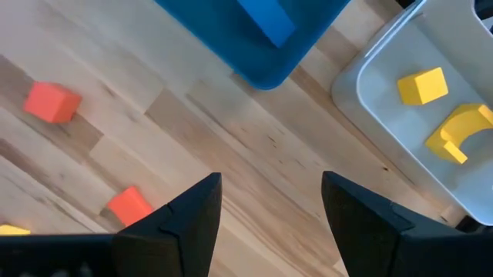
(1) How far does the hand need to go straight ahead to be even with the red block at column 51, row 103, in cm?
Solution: 13.7
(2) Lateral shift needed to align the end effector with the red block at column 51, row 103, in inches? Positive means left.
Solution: 7.9
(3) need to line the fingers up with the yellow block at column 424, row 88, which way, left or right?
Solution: right
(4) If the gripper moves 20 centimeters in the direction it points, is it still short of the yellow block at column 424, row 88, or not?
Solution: No.
